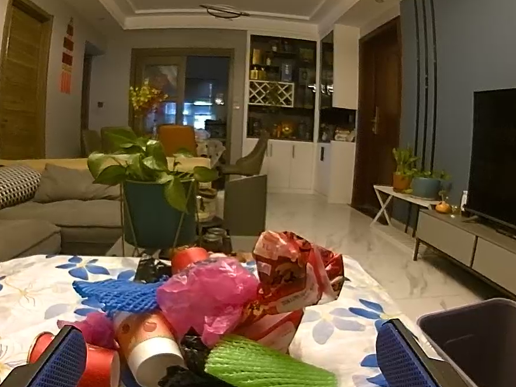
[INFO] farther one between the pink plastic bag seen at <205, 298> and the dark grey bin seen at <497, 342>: The dark grey bin.
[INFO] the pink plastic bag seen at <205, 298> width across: 0.097 meters.
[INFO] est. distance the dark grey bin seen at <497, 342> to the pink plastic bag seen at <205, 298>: 0.541 meters.
